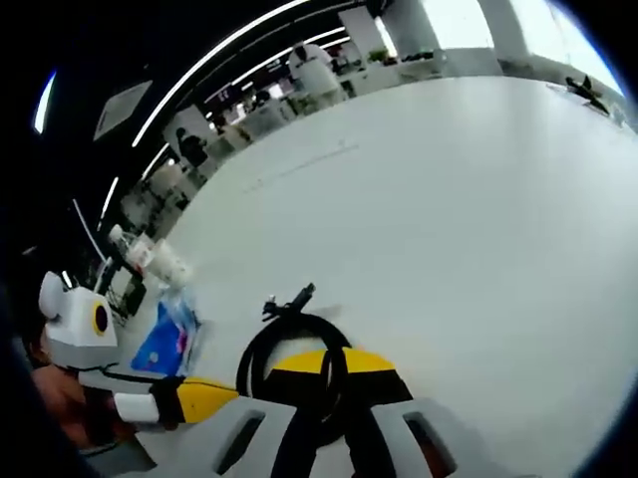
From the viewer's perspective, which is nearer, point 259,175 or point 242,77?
point 259,175

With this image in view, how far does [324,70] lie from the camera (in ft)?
5.95

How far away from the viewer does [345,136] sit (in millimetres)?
414

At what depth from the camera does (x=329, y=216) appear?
0.25m

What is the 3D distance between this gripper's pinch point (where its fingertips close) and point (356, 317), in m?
0.03

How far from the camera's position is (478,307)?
0.376 feet

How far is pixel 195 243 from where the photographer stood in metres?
0.41

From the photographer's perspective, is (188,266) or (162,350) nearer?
(162,350)

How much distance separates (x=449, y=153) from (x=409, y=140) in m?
0.09

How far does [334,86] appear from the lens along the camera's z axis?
78.17 inches

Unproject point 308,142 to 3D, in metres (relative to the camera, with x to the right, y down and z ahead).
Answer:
(-0.052, -0.275, 0.497)

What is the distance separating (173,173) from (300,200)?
4799mm

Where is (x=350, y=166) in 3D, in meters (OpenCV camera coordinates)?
(0.034, -0.128, 0.309)

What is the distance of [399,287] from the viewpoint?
0.506 ft

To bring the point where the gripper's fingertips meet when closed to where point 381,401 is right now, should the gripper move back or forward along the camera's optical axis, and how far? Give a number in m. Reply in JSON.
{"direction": "back", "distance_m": 0.069}

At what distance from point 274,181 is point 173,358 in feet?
1.20

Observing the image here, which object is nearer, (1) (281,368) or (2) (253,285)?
(1) (281,368)

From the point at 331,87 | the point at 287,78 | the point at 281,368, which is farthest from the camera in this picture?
the point at 287,78

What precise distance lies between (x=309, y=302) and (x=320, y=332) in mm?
43

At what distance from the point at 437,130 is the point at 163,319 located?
1.689 ft

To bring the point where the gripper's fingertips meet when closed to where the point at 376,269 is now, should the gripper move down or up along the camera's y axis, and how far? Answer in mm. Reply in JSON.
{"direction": "up", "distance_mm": 38}

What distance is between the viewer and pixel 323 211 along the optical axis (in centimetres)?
26.0

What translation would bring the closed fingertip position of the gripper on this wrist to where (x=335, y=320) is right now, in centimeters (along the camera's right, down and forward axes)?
(-0.6, 0.1, 3.2)

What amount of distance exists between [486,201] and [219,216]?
1.613ft

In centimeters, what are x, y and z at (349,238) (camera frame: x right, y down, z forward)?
(2.1, -1.0, 21.1)

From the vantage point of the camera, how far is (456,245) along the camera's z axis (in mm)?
153

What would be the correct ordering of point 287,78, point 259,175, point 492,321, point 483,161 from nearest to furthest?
1. point 492,321
2. point 483,161
3. point 259,175
4. point 287,78
